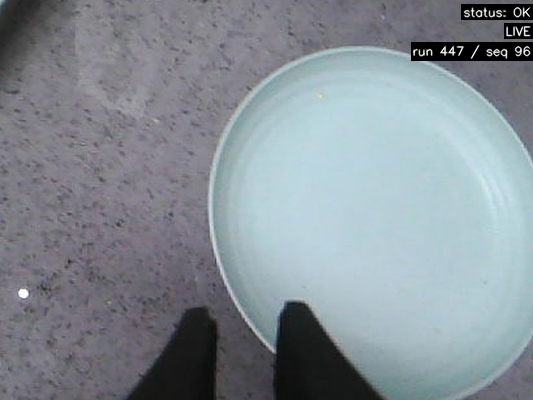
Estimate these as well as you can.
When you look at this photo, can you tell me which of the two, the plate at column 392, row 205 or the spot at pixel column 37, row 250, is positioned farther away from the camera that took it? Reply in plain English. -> Of the plate at column 392, row 205 and the spot at pixel column 37, row 250, the one sitting further away is the plate at column 392, row 205.
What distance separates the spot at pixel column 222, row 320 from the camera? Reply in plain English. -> Seen from the camera, the spot at pixel column 222, row 320 lies at a depth of 32.7cm.
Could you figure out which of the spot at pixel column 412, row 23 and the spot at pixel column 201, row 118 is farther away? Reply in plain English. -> Of the two, the spot at pixel column 412, row 23 and the spot at pixel column 201, row 118, the farther is the spot at pixel column 412, row 23.
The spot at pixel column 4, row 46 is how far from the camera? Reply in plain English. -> The estimated depth of the spot at pixel column 4, row 46 from the camera is 33.4cm.
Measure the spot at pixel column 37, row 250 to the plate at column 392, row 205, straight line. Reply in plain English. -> As the crow flies, the spot at pixel column 37, row 250 to the plate at column 392, row 205 is 19.7cm.
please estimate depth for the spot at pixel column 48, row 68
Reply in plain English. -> The range from the camera to the spot at pixel column 48, row 68 is 33.8cm.
